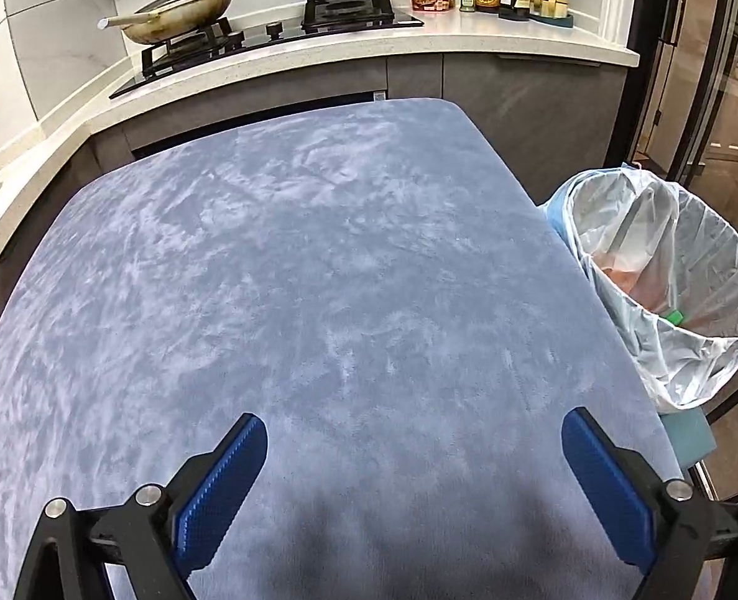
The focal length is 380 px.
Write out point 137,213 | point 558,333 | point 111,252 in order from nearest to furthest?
1. point 558,333
2. point 111,252
3. point 137,213

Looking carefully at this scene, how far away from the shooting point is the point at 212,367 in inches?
9.88

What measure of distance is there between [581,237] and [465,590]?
0.393 metres

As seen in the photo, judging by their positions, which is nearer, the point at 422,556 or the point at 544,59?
the point at 422,556

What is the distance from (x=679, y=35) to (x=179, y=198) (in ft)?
3.706

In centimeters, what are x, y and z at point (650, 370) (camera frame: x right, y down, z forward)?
(21.2, 5.4, 23.0)

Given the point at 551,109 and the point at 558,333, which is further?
the point at 551,109

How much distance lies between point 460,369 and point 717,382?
0.234 metres

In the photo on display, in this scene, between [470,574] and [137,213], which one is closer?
[470,574]

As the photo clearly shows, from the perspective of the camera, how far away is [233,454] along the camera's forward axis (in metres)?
0.091

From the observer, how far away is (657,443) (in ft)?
0.565

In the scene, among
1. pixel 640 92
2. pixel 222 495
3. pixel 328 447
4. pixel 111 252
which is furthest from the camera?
pixel 640 92

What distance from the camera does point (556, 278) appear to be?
0.265 metres

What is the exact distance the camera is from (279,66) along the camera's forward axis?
2.064 ft

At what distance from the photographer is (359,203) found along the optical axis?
1.140 ft

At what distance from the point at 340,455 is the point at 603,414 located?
159 millimetres

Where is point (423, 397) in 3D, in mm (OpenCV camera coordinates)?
(32, 57, 219)

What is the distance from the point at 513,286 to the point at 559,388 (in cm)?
8.6

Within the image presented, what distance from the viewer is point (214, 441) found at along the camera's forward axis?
0.215m

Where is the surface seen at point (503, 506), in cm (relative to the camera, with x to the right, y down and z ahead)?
(6.8, 10.9, 17.1)

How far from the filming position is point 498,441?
0.638 feet

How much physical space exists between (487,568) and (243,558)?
0.129 metres

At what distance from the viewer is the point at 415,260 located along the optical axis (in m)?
0.292
